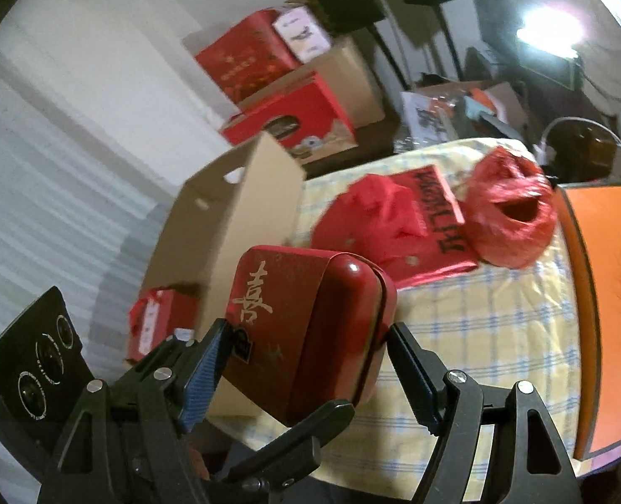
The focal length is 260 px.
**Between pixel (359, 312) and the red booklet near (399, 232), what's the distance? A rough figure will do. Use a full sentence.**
Measured in 3D, the distance from pixel (359, 312) to the red booklet near (399, 232) is 18 cm.

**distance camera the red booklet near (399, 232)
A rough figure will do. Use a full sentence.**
The scene depth at the red booklet near (399, 232) is 25 cm.

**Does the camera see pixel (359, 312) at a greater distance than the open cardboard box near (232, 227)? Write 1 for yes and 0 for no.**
0

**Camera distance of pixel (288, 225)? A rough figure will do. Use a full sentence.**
From the viewpoint of this photo, pixel (288, 225) is 36 cm away.

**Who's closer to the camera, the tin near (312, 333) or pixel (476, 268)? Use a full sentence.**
Measured from the camera, the closer of the tin near (312, 333) and pixel (476, 268) is the tin near (312, 333).

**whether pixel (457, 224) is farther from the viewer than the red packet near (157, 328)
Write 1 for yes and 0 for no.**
0

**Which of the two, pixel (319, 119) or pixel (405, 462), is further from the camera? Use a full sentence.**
Seen from the camera, of pixel (319, 119) and pixel (405, 462) the further one is pixel (319, 119).

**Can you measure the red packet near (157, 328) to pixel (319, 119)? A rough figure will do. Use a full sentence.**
From the red packet near (157, 328) to pixel (319, 119) it is 59 cm.

